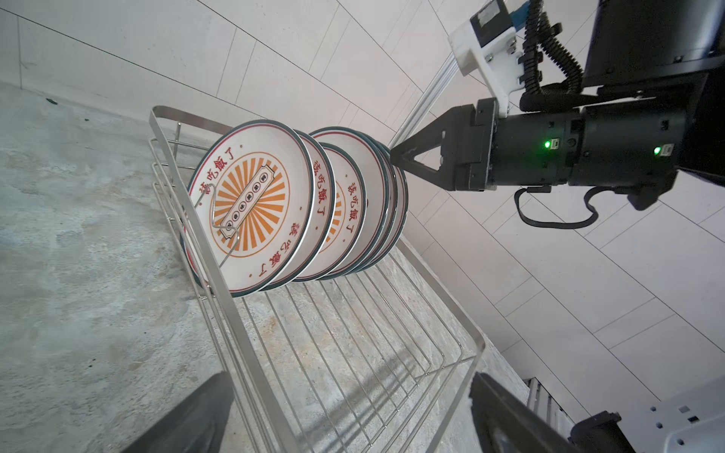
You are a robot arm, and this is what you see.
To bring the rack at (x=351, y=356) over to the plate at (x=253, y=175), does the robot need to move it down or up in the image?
up
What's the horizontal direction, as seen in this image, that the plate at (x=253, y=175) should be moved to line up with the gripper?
right
